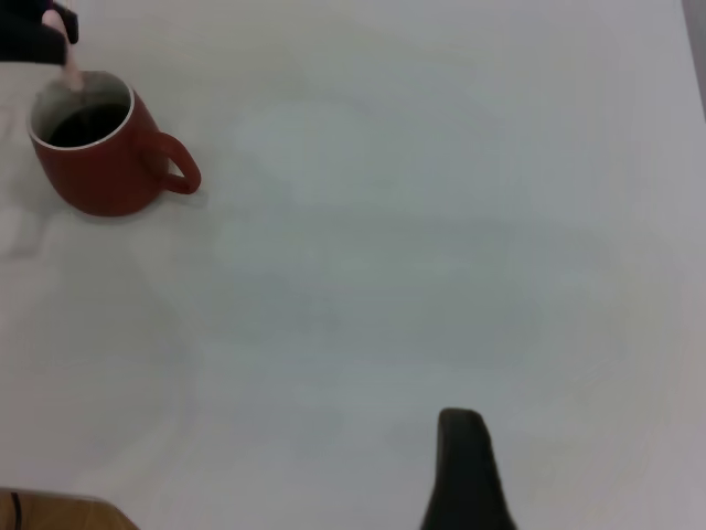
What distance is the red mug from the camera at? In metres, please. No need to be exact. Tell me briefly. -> It's about 0.52 m away.
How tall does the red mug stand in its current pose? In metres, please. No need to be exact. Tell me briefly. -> Its top is 0.09 m up.
